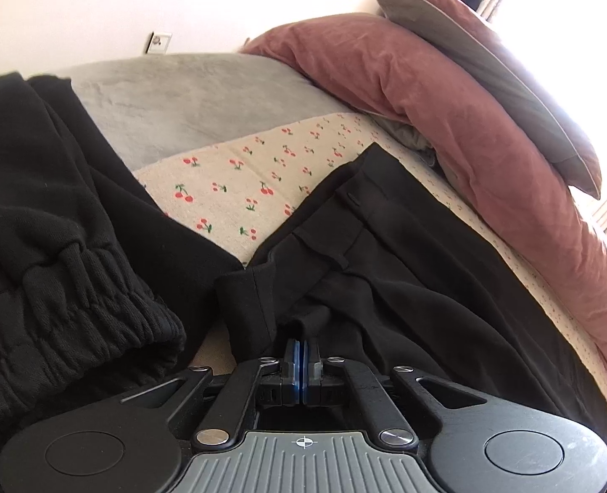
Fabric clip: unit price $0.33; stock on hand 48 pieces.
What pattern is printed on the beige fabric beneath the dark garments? Red cherries with green leaves
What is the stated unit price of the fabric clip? The stated unit price of the fabric clip is $0.33.
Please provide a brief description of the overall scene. Black garments lie on a light-coloured printed fabric surface, with pink and grey cushions along the upper right and a grey padded form behind. A dark two-jawed gripper extends into the view from the bottom edge. Bright light enters at the upper right.
Determine whether the cherry-print sheet near <238, 188> or the spot at <387, 161> is closer to the camera. Format: JSON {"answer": "cherry-print sheet near <238, 188>"}
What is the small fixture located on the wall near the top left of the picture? It is an electrical wall outlet.
depth from camera for the spot at <150, 88>
(Unit: m) Format: JSON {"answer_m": 0.288}
